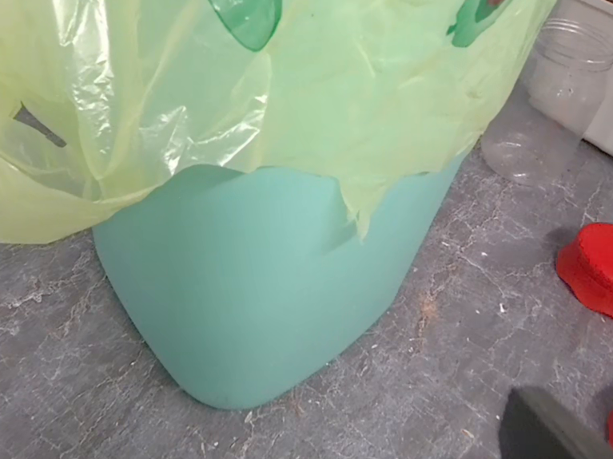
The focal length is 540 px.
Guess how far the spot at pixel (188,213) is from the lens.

approximately 19.9 cm

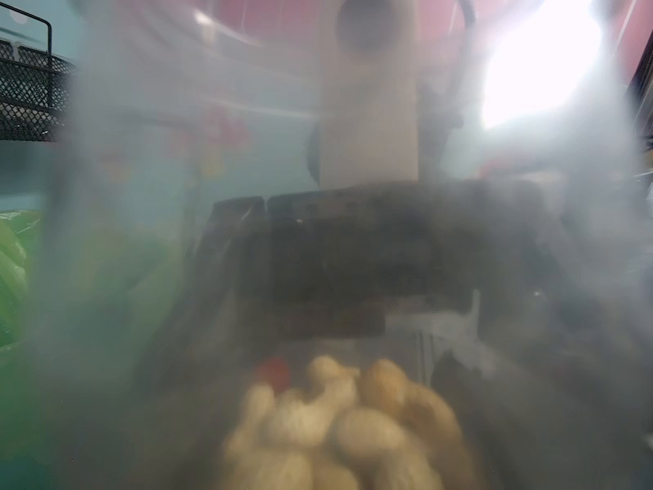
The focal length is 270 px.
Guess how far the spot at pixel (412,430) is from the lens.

approximately 6.7 cm

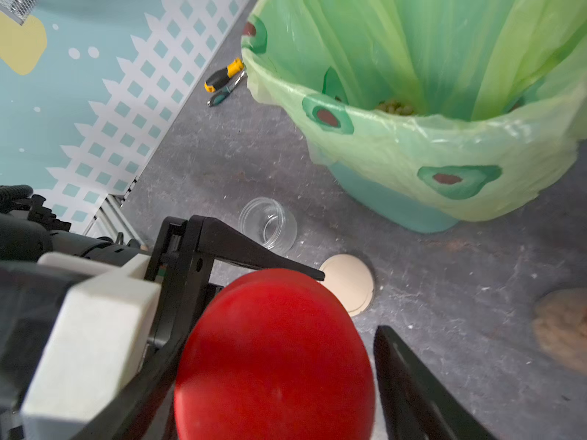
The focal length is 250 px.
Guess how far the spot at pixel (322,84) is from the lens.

approximately 24.8 cm

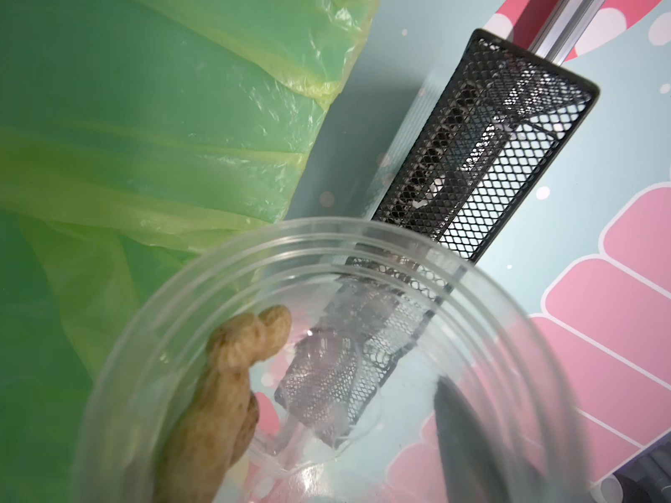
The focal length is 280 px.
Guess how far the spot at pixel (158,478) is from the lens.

approximately 6.3 cm

